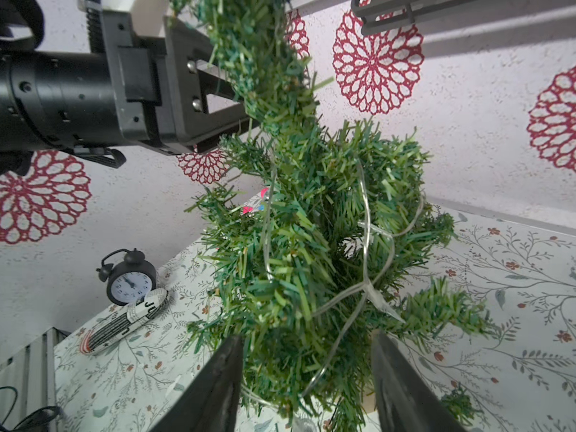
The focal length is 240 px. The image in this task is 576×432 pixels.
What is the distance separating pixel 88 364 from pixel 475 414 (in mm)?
625

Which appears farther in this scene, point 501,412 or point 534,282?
point 534,282

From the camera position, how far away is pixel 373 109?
1.822ft

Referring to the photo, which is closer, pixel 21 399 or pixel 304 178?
pixel 304 178

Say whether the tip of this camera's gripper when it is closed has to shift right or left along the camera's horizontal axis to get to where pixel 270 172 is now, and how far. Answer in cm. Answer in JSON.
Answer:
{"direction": "left", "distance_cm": 2.0}

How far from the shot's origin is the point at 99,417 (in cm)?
40.1

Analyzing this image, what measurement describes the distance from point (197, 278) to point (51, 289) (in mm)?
322

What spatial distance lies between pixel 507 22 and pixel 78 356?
0.917m

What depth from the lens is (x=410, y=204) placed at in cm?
16.1

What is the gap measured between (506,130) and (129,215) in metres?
0.837

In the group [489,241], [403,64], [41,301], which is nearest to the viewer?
[489,241]

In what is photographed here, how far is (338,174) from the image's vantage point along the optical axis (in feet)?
0.496

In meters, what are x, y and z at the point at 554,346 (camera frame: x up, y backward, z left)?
(-0.149, -0.270, -0.326)

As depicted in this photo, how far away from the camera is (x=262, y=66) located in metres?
0.115

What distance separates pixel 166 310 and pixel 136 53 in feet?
1.644

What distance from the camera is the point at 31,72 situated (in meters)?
0.144

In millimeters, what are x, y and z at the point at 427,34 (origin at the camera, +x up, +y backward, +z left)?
(301, -403, -250)

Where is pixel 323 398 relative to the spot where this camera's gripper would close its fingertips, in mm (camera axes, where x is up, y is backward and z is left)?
(-53, -50, -13)

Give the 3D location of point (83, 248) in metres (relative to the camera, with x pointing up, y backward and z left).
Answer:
(-0.071, -0.604, 0.472)

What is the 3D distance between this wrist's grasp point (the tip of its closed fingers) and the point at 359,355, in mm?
79

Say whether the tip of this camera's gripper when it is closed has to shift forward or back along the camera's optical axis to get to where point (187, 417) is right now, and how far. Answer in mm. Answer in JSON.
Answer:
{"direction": "back", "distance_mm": 34}

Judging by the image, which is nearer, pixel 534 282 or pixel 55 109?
pixel 55 109

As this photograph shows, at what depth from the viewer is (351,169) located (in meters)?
0.151

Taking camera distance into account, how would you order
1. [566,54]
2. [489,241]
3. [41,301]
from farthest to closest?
[41,301] > [489,241] > [566,54]

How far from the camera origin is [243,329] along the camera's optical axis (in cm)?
12.6

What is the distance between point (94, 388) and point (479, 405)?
579 millimetres

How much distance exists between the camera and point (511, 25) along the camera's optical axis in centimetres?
32.5
